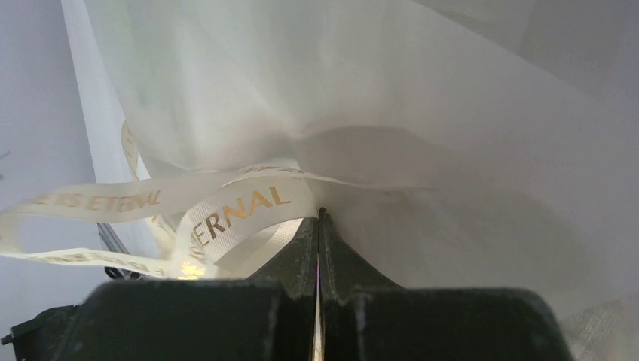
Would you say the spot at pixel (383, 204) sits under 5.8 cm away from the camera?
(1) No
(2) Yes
1
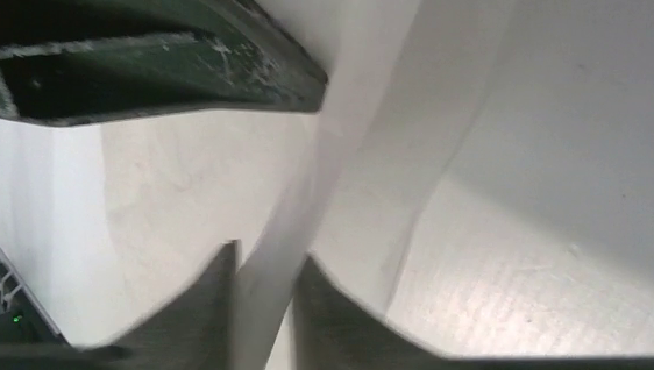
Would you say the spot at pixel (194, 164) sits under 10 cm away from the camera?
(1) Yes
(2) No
2
